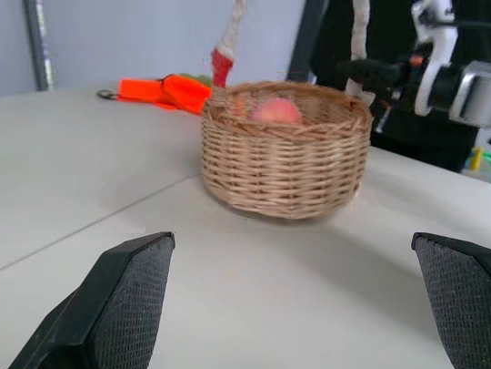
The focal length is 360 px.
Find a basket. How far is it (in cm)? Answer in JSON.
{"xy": [293, 172], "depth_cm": 34.5}
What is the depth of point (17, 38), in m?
0.820
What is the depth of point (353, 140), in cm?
35.7
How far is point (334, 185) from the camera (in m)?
0.369
